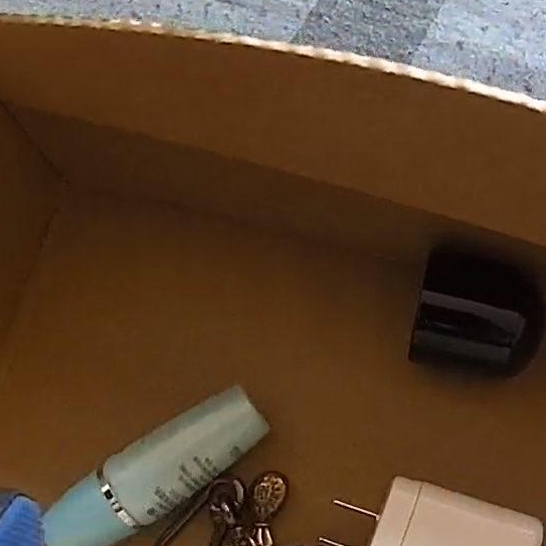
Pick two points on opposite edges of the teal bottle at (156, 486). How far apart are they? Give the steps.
Actual span ~ 2.6 cm
Opposite edges: (131, 444), (173, 512)
Apparent span = sqrt((173 - 131)**2 + (512 - 444)**2) = 80 px
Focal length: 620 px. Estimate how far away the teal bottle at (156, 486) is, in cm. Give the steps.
Depth = focal length * actual span / apparent span = 620 * 2.6 / 80 = 20.1 cm
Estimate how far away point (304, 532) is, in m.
0.202
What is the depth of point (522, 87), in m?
0.248
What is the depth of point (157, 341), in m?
0.228
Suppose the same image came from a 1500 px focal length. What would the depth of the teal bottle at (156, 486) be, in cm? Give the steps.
Depth = focal length * actual span / apparent span = 1500 * 2.6 / 80 = 48.8 cm
